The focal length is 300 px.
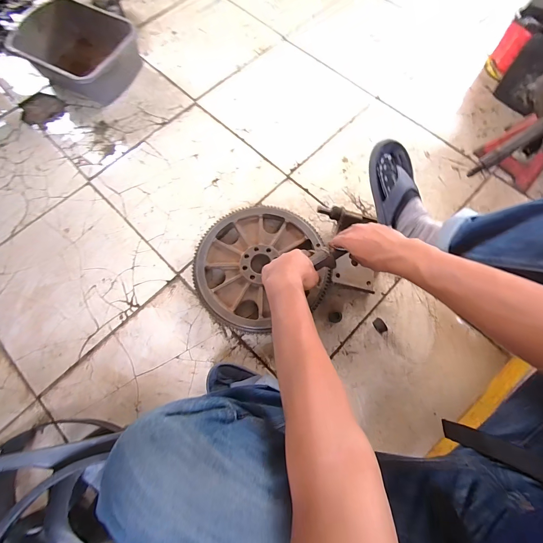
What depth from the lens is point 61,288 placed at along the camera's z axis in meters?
0.740

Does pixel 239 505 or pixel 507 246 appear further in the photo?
pixel 507 246

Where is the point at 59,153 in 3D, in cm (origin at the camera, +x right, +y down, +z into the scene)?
(-62.7, -34.9, 88.1)

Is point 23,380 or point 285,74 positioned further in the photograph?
point 285,74

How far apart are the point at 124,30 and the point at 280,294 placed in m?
0.998

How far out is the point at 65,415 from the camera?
0.652 meters

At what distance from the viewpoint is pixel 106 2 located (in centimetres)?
96.8

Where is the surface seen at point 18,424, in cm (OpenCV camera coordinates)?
(-54.8, 33.1, 64.7)

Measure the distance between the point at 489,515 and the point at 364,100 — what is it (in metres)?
1.010

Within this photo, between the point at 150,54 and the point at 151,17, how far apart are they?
0.203 m

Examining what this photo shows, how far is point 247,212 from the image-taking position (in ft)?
2.457

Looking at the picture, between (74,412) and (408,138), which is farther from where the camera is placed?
(408,138)

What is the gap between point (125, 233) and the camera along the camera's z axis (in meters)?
0.803

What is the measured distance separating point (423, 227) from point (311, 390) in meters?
0.400

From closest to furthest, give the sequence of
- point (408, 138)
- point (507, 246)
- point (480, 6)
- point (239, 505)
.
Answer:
point (239, 505)
point (507, 246)
point (408, 138)
point (480, 6)

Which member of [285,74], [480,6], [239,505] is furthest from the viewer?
[480,6]

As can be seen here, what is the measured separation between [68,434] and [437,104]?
131.6cm

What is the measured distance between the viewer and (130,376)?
0.682 metres

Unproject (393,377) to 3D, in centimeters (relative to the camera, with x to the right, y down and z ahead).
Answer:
(27.2, 23.8, 66.5)

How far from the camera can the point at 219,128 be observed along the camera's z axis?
89.7 cm

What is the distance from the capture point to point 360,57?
0.998m

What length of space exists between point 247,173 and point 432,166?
1.731 feet

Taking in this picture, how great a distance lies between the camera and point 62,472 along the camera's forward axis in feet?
1.703
